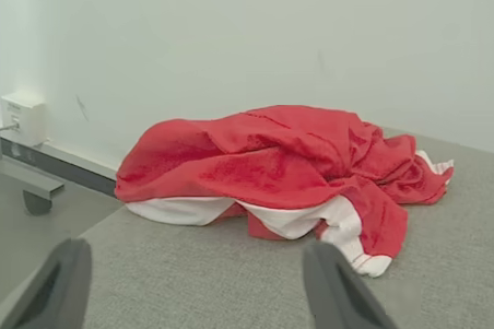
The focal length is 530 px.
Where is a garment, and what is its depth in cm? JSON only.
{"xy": [280, 171], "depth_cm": 37.0}
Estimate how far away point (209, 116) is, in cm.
89.3
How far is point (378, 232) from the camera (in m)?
0.351
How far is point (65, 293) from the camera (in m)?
0.090
